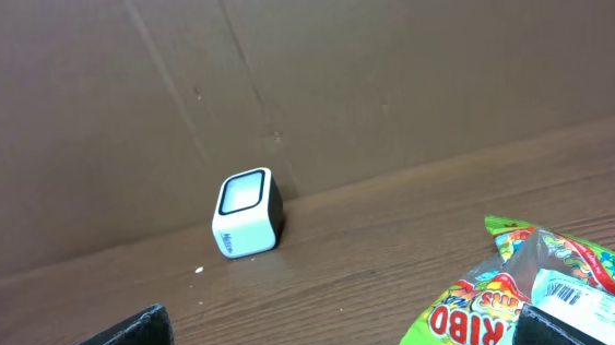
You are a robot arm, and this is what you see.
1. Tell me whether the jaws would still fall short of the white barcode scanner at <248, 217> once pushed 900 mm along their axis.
No
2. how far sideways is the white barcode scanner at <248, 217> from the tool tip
5.3 in to the left
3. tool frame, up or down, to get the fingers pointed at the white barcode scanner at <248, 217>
Down
